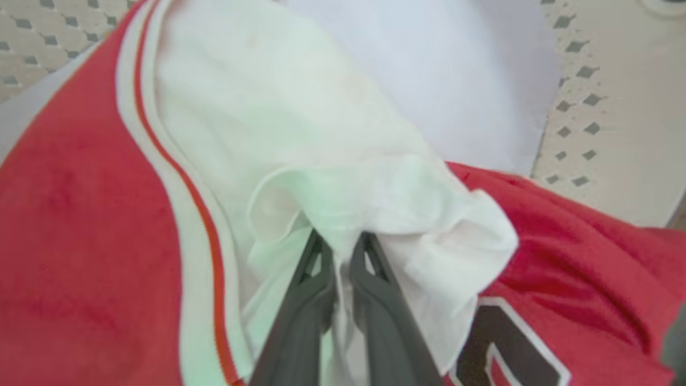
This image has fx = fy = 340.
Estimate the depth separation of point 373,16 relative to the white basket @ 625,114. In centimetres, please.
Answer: approximately 4.7 centimetres
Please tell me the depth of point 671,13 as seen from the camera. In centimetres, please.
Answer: approximately 11.5 centimetres
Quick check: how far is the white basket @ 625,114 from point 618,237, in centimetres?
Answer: approximately 6.3 centimetres
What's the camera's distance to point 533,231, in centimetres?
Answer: approximately 10.7 centimetres
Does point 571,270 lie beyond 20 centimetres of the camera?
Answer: no
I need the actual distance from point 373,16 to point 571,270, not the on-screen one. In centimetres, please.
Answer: approximately 15.5 centimetres
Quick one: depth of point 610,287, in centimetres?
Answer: approximately 9.4 centimetres
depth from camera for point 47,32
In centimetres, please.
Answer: approximately 14.4 centimetres
